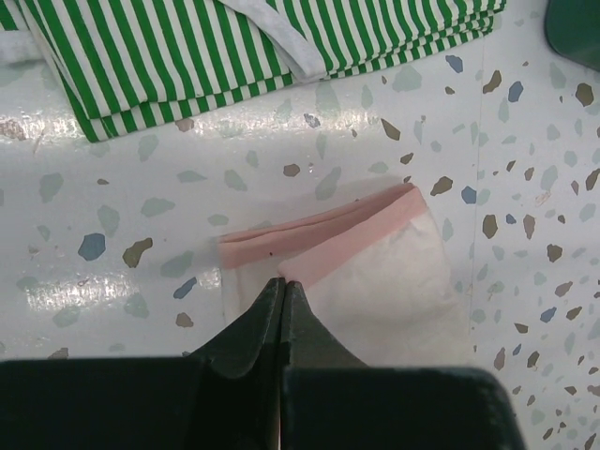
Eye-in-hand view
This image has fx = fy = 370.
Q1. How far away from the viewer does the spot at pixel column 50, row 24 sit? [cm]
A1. 15.8 cm.

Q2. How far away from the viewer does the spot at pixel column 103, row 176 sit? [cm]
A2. 18.8 cm.

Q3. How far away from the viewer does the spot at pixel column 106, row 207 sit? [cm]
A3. 19.1 cm.

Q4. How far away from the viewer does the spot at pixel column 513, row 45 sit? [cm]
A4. 25.4 cm.

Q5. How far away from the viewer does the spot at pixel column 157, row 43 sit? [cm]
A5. 17.8 cm.

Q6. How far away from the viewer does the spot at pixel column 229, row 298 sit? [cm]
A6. 22.1 cm.

